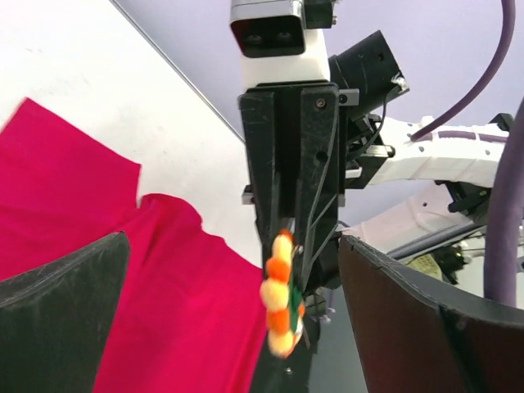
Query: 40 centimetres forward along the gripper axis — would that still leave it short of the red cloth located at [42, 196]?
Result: No
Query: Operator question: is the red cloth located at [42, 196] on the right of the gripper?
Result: No
